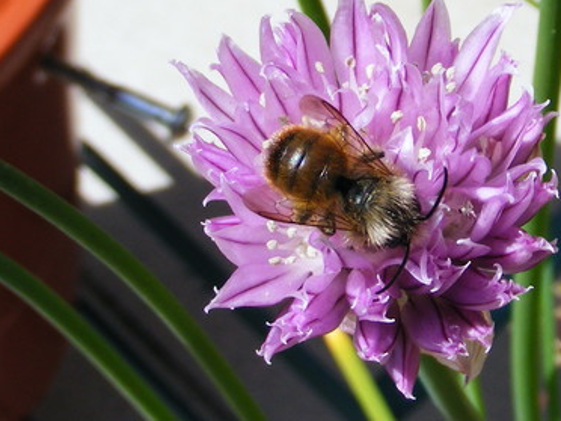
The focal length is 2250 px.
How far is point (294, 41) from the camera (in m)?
0.196
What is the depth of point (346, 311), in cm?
18.6
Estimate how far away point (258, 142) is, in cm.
19.7
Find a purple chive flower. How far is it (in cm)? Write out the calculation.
Pixel: (394, 139)
Endpoints: (285, 18), (478, 368)
Span in pixels = sqrt((478 - 285)^2 + (368 - 18)^2) = 400 px
True span ≈ 3.4 cm
Distance from the camera = focal length * true span / span in pixels = 2250 * 3.4 / 400 = 19.1 cm
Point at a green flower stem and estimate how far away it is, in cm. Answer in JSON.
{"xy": [548, 91], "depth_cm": 20.5}
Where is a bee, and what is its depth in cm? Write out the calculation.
Pixel: (341, 183)
Endpoints: (273, 136), (413, 233)
Span in pixels = sqrt((413 - 273)^2 + (233 - 136)^2) = 170 px
True span ≈ 1.5 cm
Distance from the camera = focal length * true span / span in pixels = 2250 * 1.5 / 170 = 19.9 cm
